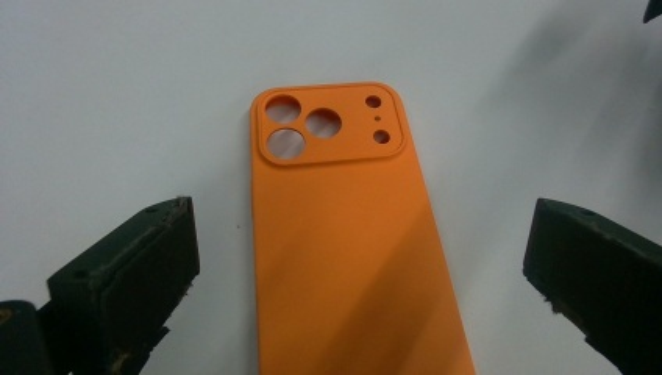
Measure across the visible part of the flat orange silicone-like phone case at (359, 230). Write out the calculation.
True size ≈ 7.2 cm
Edge pixels: (253, 235), (435, 227)
Size in the image = √((435 - 253)² + (235 - 227)²) = 182 px
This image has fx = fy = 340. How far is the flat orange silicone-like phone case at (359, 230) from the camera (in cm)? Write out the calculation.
Depth = focal length · true size / size in the image = 340 · 7.2 / 182 = 13.5 cm
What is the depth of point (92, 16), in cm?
19.6
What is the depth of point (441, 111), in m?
0.174
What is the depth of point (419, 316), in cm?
12.1
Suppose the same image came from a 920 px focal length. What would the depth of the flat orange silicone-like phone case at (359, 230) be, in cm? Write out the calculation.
Depth = focal length · true size / size in the image = 920 · 7.2 / 182 = 36.4 cm
